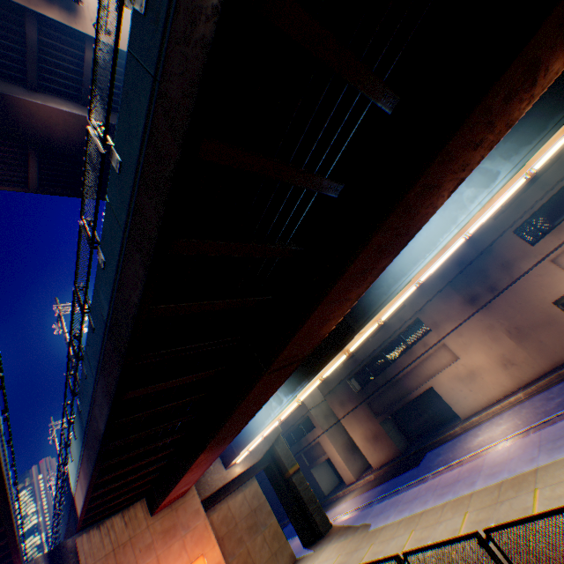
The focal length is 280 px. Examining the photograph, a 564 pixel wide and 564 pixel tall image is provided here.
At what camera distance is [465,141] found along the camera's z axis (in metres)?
4.91

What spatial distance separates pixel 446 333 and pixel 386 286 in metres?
17.1

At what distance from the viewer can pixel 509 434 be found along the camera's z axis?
15.3 meters

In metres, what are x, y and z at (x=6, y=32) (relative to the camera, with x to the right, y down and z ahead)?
(-11.51, -10.44, 11.79)

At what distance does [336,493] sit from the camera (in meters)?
32.6

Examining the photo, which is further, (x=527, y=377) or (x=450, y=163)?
(x=527, y=377)

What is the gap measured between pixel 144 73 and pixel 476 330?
26.6 meters

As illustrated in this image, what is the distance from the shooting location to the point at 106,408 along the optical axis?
26.5ft

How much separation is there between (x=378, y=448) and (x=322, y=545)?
1261 cm

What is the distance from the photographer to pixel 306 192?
6109 millimetres

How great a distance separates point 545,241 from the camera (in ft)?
64.0

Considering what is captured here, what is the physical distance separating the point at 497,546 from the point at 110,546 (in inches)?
748

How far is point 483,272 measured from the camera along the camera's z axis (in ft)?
72.5

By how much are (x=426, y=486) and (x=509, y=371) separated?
37.6 ft

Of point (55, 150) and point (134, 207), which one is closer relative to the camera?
point (134, 207)

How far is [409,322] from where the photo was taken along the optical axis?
26.5 m

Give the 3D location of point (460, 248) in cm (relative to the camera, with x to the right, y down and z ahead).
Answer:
(1457, -277, 2303)

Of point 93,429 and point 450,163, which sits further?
point 93,429

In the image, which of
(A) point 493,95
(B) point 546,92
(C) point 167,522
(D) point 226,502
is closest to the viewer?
(A) point 493,95

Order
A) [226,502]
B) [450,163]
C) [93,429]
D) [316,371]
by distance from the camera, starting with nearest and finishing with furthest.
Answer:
[450,163]
[93,429]
[316,371]
[226,502]

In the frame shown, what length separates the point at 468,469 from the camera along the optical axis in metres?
14.6

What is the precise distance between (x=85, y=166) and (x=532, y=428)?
2143cm

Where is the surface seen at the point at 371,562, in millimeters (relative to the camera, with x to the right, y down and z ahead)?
(2518, 7900, 7938)
